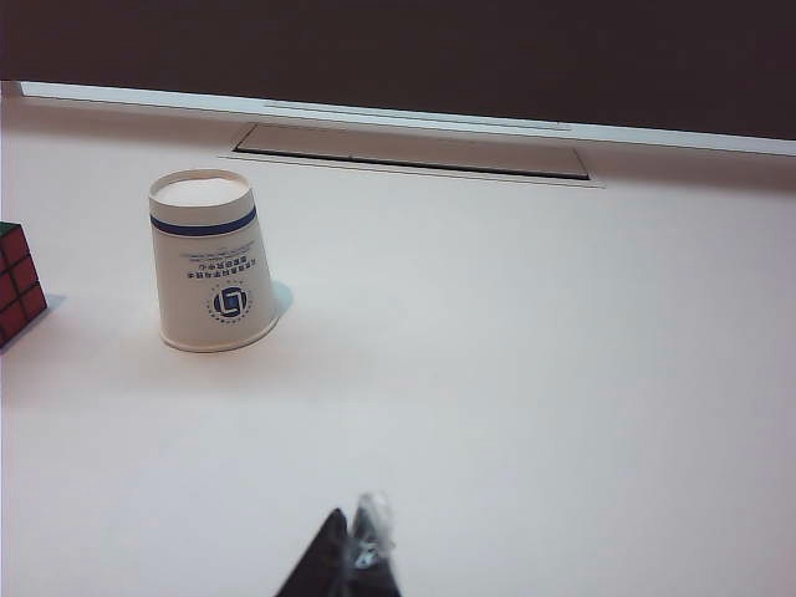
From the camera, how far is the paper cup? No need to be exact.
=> 12 inches
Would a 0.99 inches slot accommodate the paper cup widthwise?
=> no
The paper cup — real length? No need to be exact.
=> 4 inches
